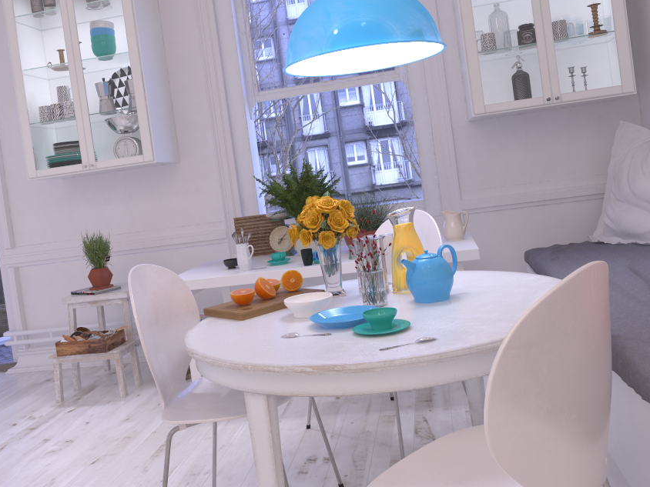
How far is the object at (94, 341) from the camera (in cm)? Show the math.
Edges: (54, 344), (125, 338)
Actual span: about 39.1 cm
Span in pixels = sqrt((125 - 54)^2 + (344 - 338)^2) = 71 px
Focal length: about 680 px
Distance from the camera = focal length * actual span / span in pixels = 680 * 39.1 / 71 = 374.5 cm
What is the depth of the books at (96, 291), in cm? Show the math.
Edges: (70, 293), (121, 288)
Actual span: about 29.6 cm
Span in pixels = sqrt((121 - 70)^2 + (293 - 288)^2) = 51 px
Distance from the camera = focal length * actual span / span in pixels = 680 * 29.6 / 51 = 394.7 cm
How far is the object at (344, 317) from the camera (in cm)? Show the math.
Edges: (313, 314), (372, 308)
Actual span: about 16.3 cm
Span in pixels = sqrt((372 - 313)^2 + (314 - 308)^2) = 59 px
Distance from the camera = focal length * actual span / span in pixels = 680 * 16.3 / 59 = 187.9 cm
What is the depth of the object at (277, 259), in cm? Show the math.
Edges: (268, 263), (288, 258)
Actual span: about 10.8 cm
Span in pixels = sqrt((288 - 268)^2 + (263 - 258)^2) = 21 px
Distance from the camera = focal length * actual span / span in pixels = 680 * 10.8 / 21 = 349.7 cm
